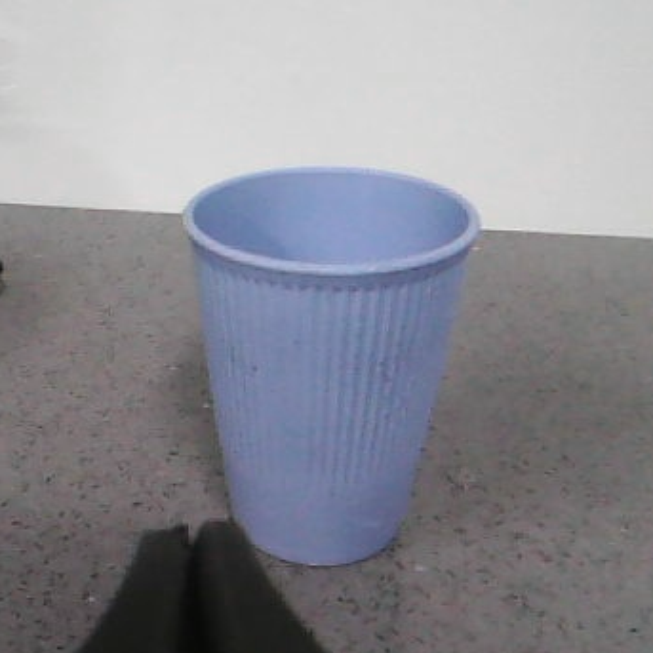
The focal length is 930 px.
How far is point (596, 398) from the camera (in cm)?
37.4
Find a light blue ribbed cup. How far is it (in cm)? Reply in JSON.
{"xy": [311, 362], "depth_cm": 24.5}
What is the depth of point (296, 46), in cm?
50.5
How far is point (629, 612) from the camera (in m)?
0.27
